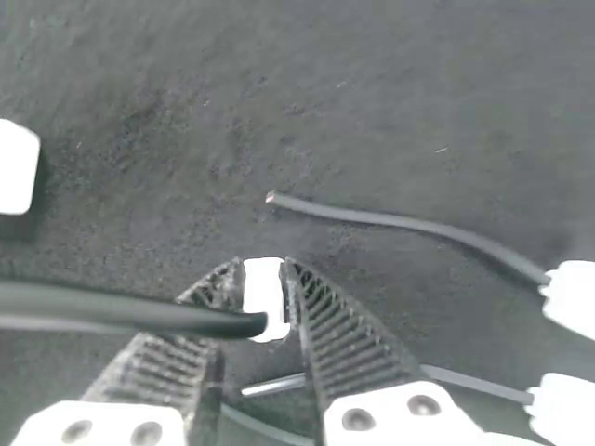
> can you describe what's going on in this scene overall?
a view over a dark, slightly rough surface with several grey or black cables and white blocky pieces lying around. two ribbed gripper fingers come in from the bottom, with a small white piece between their tips. a thicker-looking dark cable or rod reaches in from the left, in front of the fingers.
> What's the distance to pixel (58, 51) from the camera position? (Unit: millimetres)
158
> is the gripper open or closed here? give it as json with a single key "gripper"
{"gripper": "closed"}
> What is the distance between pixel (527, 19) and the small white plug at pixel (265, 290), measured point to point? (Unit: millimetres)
169
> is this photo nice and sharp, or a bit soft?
it's a bit soft and blurry, and the white parts look overexposed.
